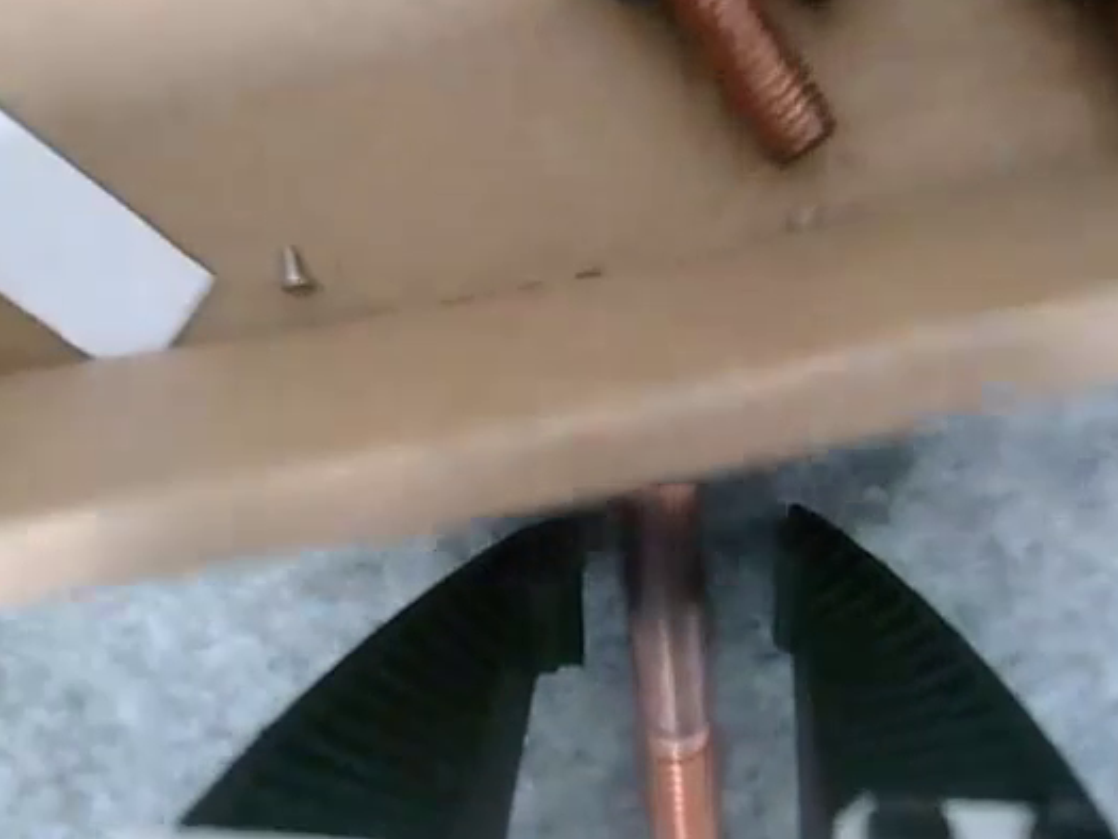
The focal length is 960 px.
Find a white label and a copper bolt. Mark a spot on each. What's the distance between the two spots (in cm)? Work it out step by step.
White label: at (67, 233), depth ≈ 11.2 cm
Copper bolt: at (667, 725), depth ≈ 12.0 cm
Offset across the image ≈ 9.2 cm
Depth offset = 12.0 - 11.2 = 0.8 cm
Distance = √(offset across the image² + depth offset²) = √(9.2² + 0.8²) = 9.2 cm
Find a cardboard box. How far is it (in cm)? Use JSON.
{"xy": [601, 405], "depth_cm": 5.3}
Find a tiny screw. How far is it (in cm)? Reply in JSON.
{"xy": [292, 267], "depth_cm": 11.4}
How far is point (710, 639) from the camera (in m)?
0.129
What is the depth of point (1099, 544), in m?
0.128
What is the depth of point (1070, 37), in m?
0.114
